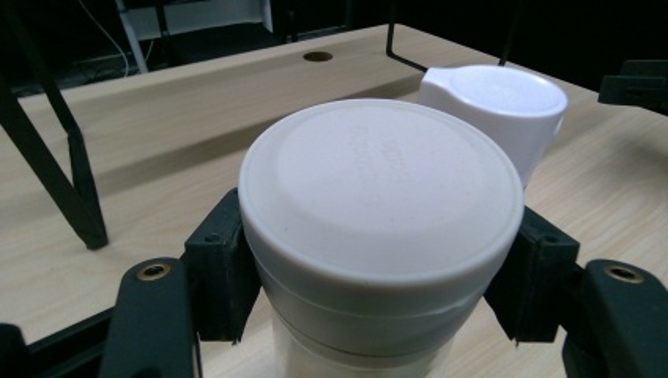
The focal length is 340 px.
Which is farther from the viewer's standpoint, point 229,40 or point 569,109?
point 229,40

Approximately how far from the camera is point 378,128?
89 mm

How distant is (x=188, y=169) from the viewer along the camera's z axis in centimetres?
36.6

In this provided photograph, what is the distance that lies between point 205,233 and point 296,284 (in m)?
0.026

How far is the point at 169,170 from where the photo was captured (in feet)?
1.186

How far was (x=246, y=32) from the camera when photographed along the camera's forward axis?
53.91 inches

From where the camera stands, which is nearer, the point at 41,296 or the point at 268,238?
the point at 268,238

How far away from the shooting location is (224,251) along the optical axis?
7.3 cm

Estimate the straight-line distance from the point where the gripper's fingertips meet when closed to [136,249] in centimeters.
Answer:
24.3

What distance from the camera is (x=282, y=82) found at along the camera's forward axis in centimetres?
55.5

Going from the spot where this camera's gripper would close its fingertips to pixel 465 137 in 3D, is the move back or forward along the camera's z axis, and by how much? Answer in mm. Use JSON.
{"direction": "back", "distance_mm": 27}

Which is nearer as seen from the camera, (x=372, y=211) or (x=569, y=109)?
(x=372, y=211)

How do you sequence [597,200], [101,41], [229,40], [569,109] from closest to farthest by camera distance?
[597,200]
[569,109]
[229,40]
[101,41]

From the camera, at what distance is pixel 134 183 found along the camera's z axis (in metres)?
0.344

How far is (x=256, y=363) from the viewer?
213 mm

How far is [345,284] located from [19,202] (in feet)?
1.281

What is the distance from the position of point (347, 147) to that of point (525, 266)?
0.048 metres

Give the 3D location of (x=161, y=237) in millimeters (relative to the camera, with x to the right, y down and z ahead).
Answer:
(-146, 41, 290)

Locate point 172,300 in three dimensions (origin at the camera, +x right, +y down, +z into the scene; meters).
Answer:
(-0.029, 0.020, 0.062)

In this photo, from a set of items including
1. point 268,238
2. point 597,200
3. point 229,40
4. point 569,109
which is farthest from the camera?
point 229,40

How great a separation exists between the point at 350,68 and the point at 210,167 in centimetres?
35.0

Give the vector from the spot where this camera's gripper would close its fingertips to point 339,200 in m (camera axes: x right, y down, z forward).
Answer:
(-0.009, -0.004, -0.043)

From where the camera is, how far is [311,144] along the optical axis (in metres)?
0.083

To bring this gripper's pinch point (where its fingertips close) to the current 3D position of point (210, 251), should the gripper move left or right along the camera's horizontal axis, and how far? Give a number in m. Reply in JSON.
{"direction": "left", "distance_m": 0.037}

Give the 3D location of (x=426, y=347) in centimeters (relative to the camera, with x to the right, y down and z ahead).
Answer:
(2.0, 3.4, 7.3)

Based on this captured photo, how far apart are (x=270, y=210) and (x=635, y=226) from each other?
1.271 ft

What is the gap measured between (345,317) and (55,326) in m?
0.258
